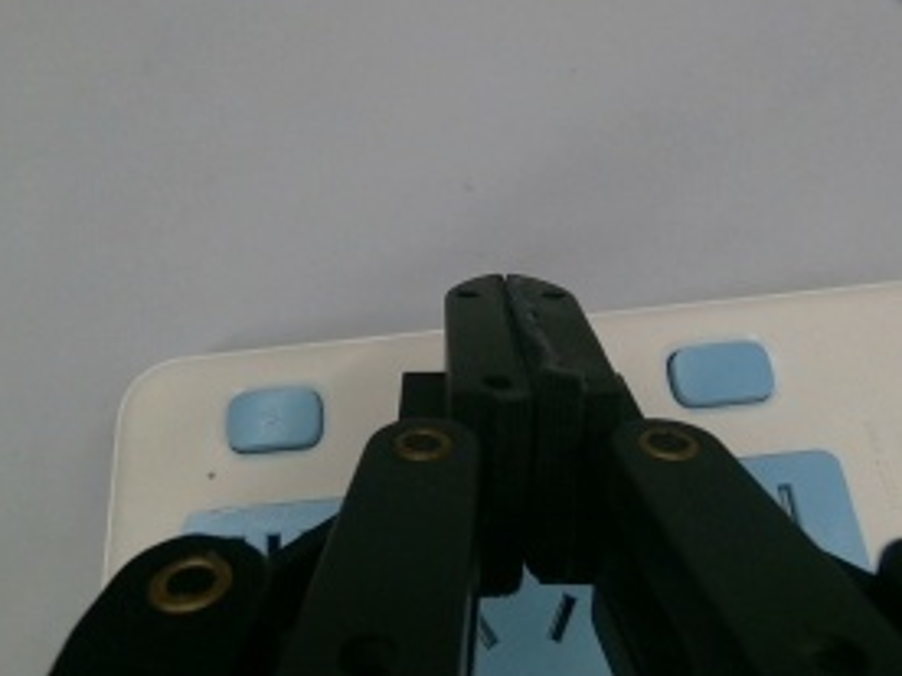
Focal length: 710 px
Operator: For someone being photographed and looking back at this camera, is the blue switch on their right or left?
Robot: right
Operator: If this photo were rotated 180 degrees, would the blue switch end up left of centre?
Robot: no
